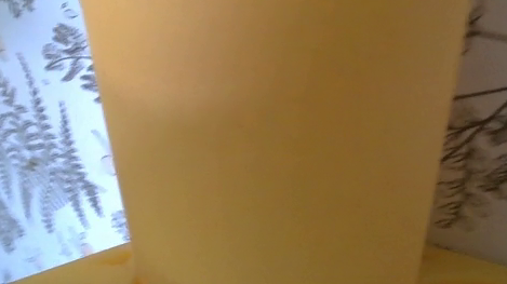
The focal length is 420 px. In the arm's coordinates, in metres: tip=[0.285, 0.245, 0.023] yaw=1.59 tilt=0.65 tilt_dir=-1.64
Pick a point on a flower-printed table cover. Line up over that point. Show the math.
Flower-printed table cover: at (15, 188)
Spot straight below the gripper: (297, 222)
Offset right in the picture ≈ -0.172 m
Offset up in the picture ≈ -0.059 m (measured parallel to the ground, though from here the point appears above the landing spot)
Picture right, in the arm's axes = (cos(yaw), sin(yaw)) = (cos(1.59), sin(1.59)) = (-0.019, 1.000)
Picture up, in the arm's axes = (-sin(yaw), cos(yaw)) = (-1.000, -0.019)
Move = offset right × picture right + offset up × picture up = -0.172 × (-0.019, 1.000) + (-0.059) × (-1.000, -0.019) = (0.062, -0.171) m
New position = tip + move = (0.285, 0.245) + (0.062, -0.171) = (0.347, 0.074) m
Length of the move = √(0.062² + (-0.171)²) = 0.182 m
Lined up before moving (within 0.02 m)? 0.182 ≥ 0.02, so no
